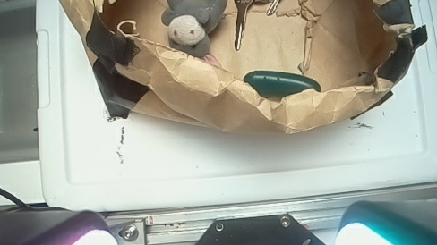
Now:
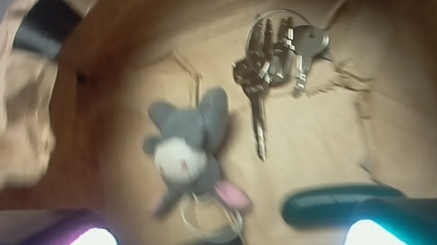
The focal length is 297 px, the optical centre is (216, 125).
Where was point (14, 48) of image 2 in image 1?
out of view
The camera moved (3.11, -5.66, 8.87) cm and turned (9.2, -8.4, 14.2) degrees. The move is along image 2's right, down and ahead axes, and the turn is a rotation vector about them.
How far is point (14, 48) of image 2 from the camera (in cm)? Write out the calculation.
In image 1: out of view, so can't triangulate
Estimated depth ~ 16.7 cm
